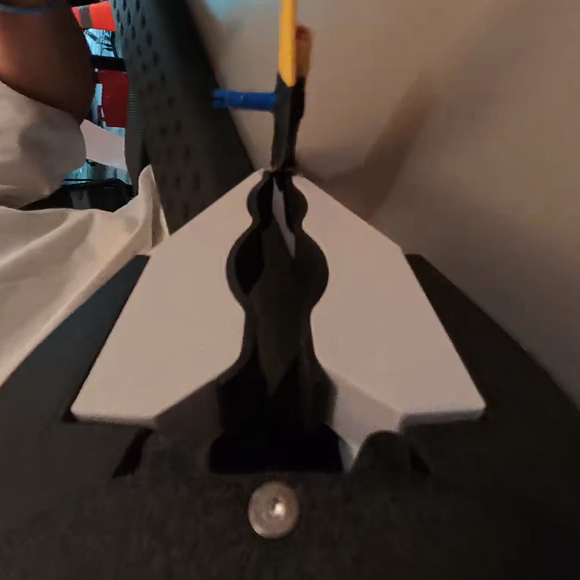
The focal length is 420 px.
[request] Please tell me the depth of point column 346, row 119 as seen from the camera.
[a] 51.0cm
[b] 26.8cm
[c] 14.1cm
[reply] [c]
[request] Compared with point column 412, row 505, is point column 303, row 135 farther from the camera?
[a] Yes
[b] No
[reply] [a]
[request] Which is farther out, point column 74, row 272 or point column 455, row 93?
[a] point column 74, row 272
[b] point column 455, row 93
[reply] [a]
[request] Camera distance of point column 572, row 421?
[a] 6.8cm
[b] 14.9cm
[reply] [a]
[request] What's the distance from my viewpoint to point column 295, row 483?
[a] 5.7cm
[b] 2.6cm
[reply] [a]
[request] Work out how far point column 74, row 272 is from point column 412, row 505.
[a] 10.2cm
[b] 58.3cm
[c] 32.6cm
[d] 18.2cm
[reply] [c]
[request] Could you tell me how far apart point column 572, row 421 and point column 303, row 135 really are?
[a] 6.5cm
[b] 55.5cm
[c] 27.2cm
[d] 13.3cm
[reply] [d]
